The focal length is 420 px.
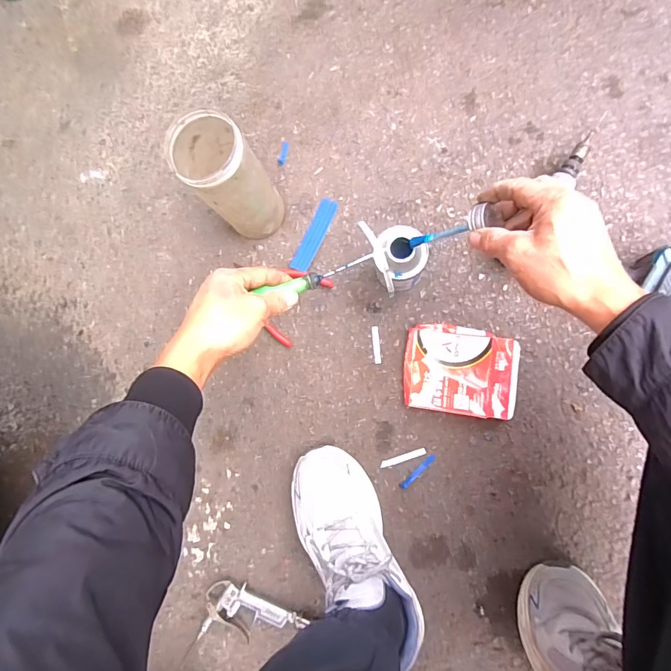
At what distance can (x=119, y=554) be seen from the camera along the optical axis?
216mm

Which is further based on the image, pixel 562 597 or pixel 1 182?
pixel 1 182

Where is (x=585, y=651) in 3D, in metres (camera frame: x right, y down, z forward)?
(0.271, 0.344, 0.453)

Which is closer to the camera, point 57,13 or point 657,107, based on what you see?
point 657,107

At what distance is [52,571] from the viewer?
0.652 ft

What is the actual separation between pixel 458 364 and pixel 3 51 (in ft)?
2.99

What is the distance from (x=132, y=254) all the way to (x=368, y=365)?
41.1cm

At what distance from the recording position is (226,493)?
2.016 ft

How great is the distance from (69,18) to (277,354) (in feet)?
2.18

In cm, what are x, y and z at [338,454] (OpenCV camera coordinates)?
(0.5, 16.1, 56.4)

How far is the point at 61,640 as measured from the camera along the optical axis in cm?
17.9

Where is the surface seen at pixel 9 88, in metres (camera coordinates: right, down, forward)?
(-0.550, -0.417, 0.703)

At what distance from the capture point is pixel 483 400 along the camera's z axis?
1.836 feet

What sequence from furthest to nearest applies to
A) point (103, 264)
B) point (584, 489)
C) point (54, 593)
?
point (103, 264)
point (584, 489)
point (54, 593)

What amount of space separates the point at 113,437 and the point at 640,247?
65.2 cm

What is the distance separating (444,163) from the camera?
23.81 inches

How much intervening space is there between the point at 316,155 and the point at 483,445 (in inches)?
19.17

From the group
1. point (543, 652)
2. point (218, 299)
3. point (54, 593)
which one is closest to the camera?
point (54, 593)

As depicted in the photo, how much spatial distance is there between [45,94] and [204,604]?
0.85 metres

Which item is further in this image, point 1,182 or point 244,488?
point 1,182

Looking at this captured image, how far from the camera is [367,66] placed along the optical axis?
629 millimetres

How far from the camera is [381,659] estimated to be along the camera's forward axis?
14.80 inches

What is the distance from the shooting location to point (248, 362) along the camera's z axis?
0.62 meters
